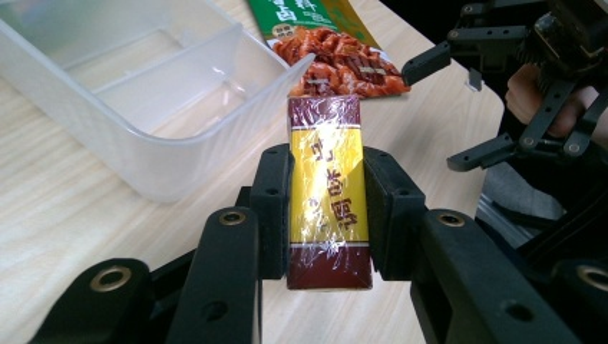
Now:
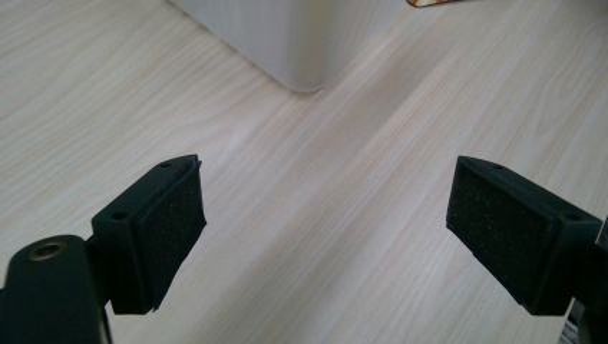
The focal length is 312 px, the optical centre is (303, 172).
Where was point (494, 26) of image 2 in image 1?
[364, 128]
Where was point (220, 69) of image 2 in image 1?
[59, 166]
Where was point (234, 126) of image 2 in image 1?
[68, 245]
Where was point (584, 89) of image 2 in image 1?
[431, 193]
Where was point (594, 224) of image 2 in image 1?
on the gripper
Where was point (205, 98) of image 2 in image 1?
[31, 206]
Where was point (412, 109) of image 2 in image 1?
hidden
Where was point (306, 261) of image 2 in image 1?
out of view
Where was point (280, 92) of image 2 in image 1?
[136, 198]
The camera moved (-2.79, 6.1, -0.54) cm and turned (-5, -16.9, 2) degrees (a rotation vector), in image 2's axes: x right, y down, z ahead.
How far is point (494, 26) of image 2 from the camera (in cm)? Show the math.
Match in image 1: (364, 128)
Lens distortion: small
Corrected for the turn = (364, 128) rotated by (5, 16.9, -2) degrees = (468, 89)
Disparity in y = 89 − 26 = 63 px
Pixels from centre = 89 − 172 = -83 px
Depth = (focal length × move down − pixels from centre × move ahead) ÷ disparity = (312 × 6.1 − (-83) × (-0.54)) ÷ 63 = (1903.2 − 44.82) ÷ 63 = 1858.38 ÷ 63 = 29.5 cm
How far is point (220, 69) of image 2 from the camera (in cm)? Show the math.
Match in image 1: (59, 166)
Lens distortion: small
Corrected for the turn = (59, 166) rotated by (5, 16.9, -2) degrees = (181, 147)
Disparity in y = 147 − 69 = 78 px
Pixels from centre = 147 − 172 = -25 px
Depth = (focal length × move down − pixels from centre × move ahead) ÷ disparity = (312 × 6.1 − (-25) × (-0.54)) ÷ 78 = (1903.2 − 13.5) ÷ 78 = 1889.7 ÷ 78 = 24.2 cm
